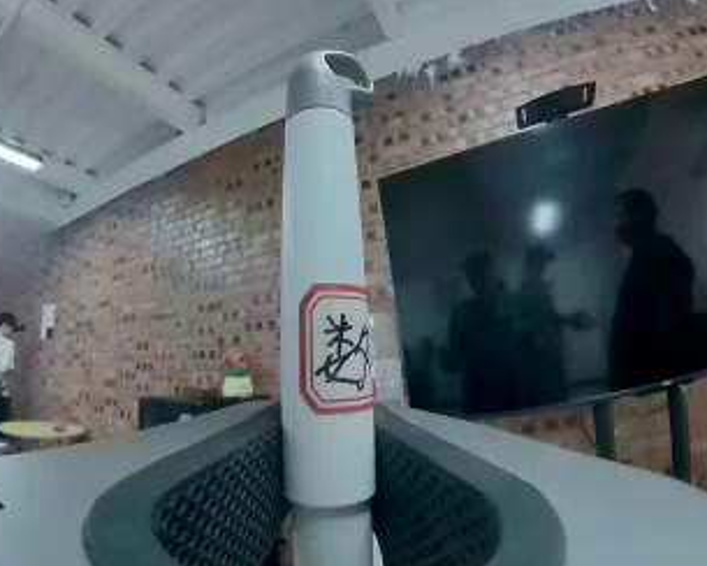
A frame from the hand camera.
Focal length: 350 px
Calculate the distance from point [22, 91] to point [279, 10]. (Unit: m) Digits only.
2.00
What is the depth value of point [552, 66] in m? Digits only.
1.26
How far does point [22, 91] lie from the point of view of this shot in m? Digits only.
1.67
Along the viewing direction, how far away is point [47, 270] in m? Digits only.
2.89
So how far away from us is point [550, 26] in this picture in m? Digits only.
1.27
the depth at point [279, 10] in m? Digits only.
1.56
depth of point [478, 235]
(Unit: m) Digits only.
0.92
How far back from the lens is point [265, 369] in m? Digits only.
1.62
